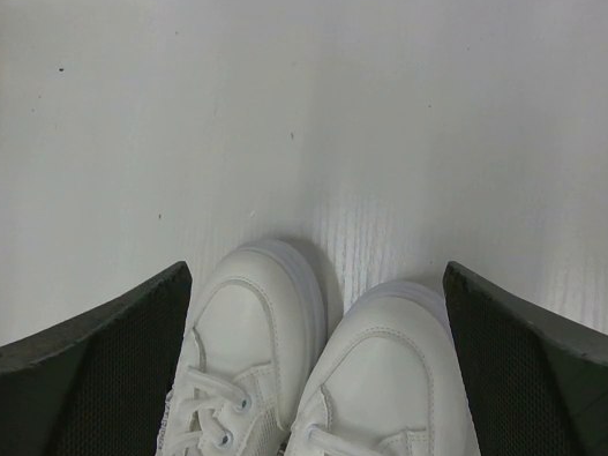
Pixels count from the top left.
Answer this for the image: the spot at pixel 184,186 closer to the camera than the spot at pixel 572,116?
No
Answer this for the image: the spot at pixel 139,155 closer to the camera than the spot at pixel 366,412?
No
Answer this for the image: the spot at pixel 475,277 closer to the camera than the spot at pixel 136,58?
Yes
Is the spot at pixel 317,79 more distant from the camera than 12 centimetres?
Yes
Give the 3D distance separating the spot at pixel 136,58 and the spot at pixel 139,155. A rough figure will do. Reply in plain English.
My estimate is 8 centimetres.
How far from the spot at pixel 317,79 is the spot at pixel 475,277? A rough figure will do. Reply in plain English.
19 centimetres
